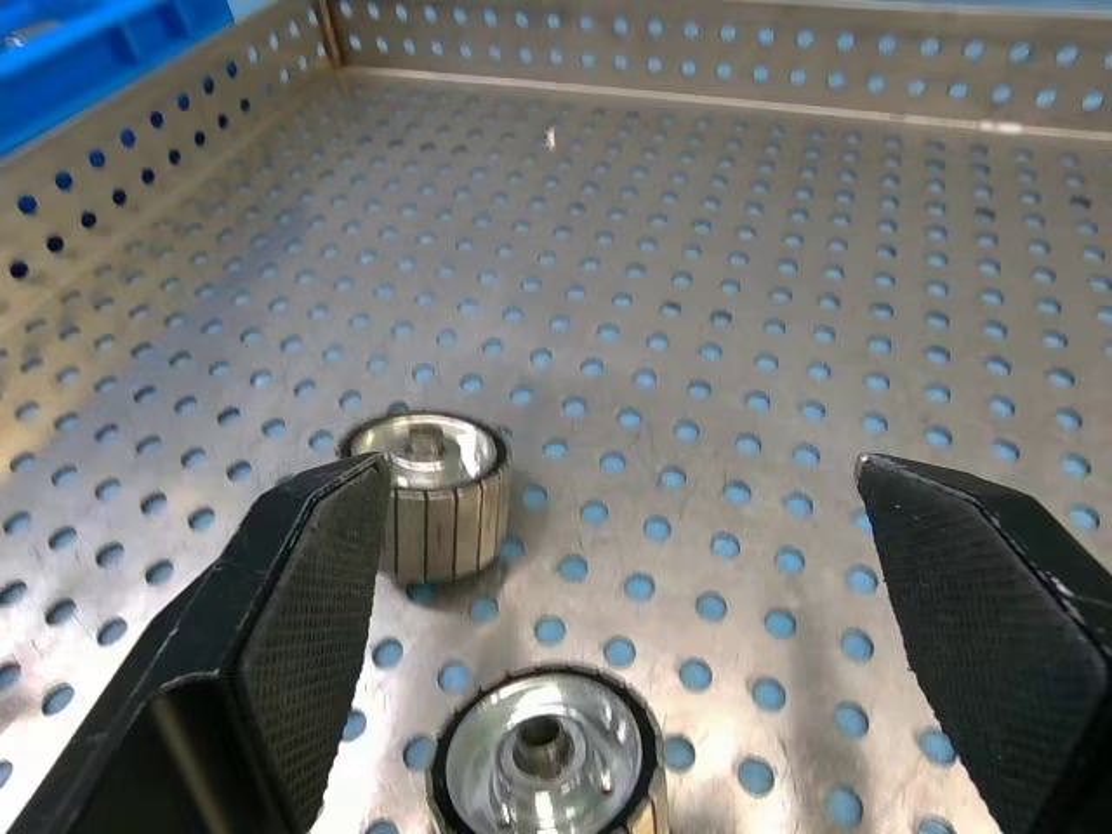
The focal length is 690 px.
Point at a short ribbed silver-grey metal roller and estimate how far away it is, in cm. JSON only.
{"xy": [449, 496], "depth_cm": 13.9}
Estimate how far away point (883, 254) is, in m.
0.22
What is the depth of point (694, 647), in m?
0.14
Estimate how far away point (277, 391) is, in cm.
19.6
